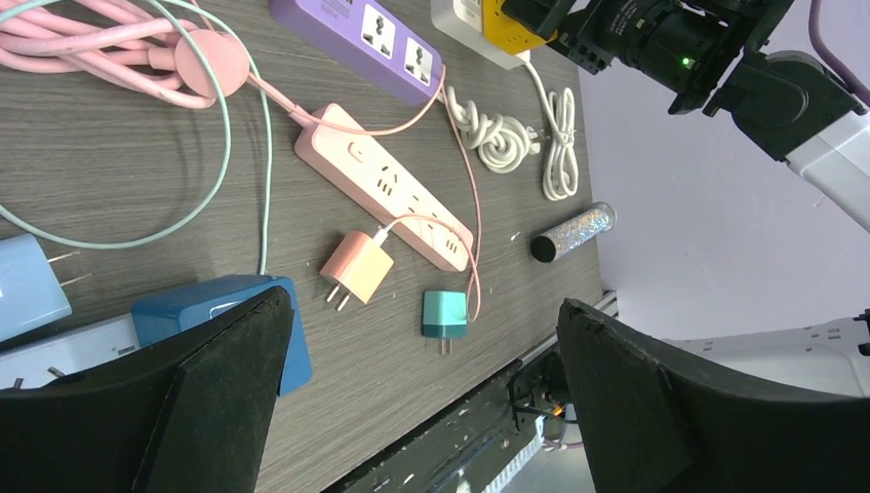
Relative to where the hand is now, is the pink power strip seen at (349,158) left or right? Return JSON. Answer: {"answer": "left"}
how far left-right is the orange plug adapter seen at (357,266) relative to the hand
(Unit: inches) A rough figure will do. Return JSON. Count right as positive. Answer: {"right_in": -2}
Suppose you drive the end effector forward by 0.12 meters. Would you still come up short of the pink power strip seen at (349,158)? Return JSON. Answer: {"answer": true}
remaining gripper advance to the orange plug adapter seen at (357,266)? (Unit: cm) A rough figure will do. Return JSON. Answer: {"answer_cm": 12}
